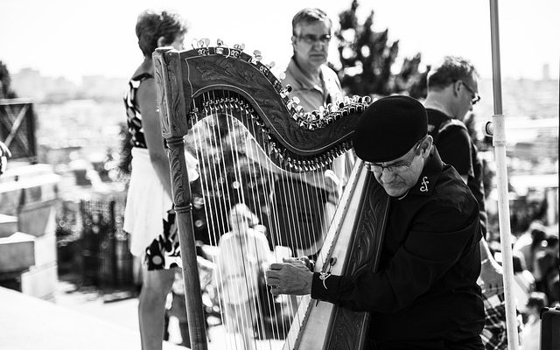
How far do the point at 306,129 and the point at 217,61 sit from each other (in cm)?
50

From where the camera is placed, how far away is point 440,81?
3.07 meters

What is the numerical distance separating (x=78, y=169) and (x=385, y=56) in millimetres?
9947

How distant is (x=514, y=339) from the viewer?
90.4 inches

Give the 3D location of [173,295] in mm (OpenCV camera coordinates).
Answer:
(-838, 948, 5309)

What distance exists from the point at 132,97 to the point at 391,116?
1.13 m

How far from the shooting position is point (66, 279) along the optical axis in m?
12.5

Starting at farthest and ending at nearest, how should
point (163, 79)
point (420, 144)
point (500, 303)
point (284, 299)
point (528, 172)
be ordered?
point (528, 172), point (500, 303), point (284, 299), point (420, 144), point (163, 79)

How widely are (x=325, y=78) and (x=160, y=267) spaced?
1.38 meters

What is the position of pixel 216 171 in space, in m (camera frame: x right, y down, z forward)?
(-0.17, -0.01, 1.77)

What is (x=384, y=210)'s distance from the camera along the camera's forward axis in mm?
2059

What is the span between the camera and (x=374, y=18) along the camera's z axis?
1019 centimetres

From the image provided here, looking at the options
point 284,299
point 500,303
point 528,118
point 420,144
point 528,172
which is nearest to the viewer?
point 420,144

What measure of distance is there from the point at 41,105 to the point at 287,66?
95.5ft

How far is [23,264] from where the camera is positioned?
5184 mm

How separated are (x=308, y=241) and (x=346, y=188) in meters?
0.24

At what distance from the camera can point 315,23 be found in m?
3.33

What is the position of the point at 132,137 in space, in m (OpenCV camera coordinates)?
(-0.59, -0.15, 2.69)

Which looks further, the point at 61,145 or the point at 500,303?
the point at 61,145

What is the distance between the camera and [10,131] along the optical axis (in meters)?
6.62

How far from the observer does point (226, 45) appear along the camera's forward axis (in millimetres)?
1684

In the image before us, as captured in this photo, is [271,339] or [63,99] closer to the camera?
[271,339]

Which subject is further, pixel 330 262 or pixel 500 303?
pixel 500 303
